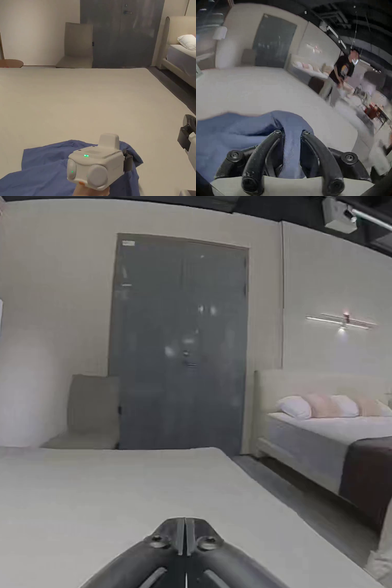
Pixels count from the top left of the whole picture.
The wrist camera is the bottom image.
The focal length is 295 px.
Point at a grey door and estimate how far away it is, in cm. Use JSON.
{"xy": [181, 343], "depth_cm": 296.3}
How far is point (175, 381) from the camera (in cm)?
298.0
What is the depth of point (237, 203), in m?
2.988
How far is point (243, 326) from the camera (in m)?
3.089
